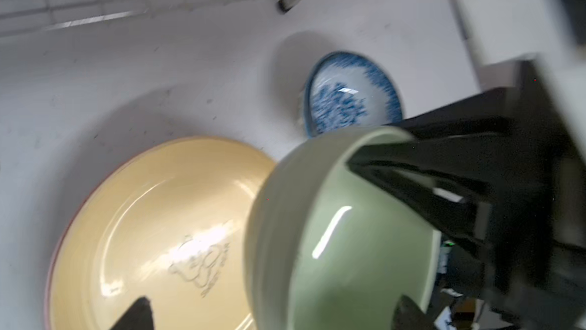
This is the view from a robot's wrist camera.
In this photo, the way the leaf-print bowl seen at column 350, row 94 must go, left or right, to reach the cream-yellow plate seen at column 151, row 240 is left.
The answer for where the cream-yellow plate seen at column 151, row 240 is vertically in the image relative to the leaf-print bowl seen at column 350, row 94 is down.
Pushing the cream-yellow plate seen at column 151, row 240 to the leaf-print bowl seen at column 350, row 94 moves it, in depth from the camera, farther
